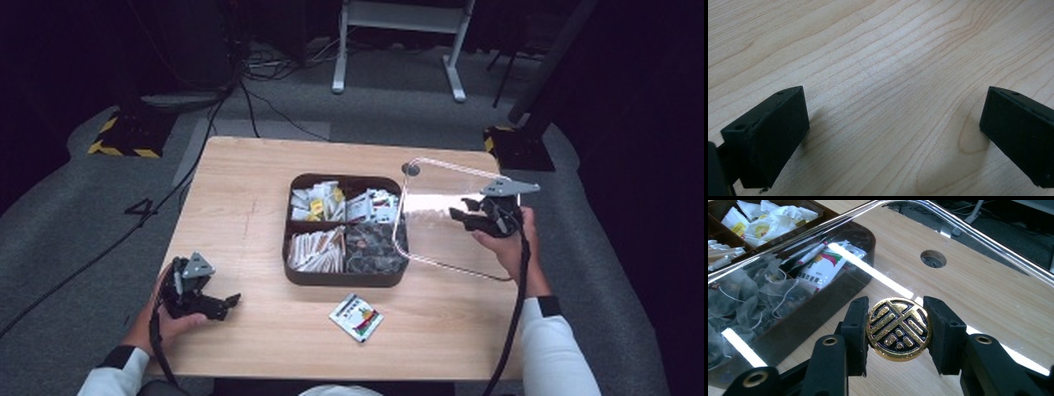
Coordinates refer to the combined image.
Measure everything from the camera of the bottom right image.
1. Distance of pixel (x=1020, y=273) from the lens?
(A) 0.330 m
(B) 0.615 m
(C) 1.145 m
A
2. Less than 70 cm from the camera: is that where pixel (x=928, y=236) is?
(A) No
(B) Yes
B
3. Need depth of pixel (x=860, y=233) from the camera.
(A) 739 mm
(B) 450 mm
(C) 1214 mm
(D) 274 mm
D
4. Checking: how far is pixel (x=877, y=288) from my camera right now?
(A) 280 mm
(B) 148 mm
A
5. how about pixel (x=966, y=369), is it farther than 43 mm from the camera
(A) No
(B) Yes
B
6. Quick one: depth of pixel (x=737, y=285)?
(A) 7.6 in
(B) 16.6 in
A
